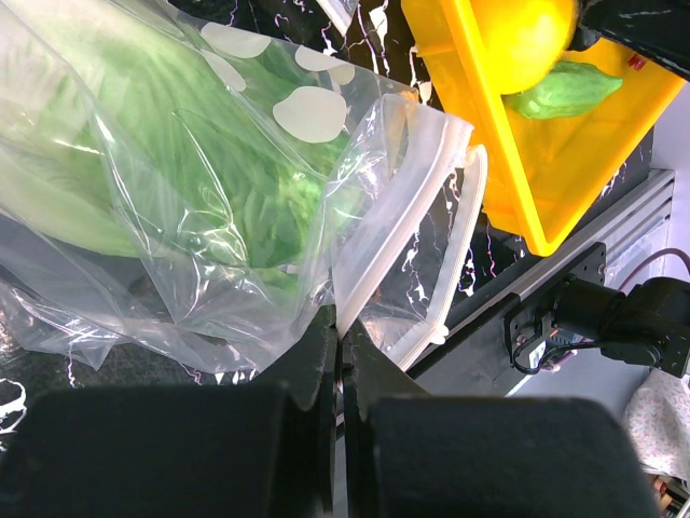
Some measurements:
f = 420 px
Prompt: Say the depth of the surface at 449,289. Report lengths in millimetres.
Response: 260 millimetres.

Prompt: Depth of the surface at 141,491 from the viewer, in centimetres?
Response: 2.9 centimetres.

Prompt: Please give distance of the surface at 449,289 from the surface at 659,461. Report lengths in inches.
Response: 30.7 inches.

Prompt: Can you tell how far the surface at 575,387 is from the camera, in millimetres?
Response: 617 millimetres.

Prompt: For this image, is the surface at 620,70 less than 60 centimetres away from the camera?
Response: Yes.

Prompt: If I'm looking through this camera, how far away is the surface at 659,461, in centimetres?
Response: 75.0 centimetres.

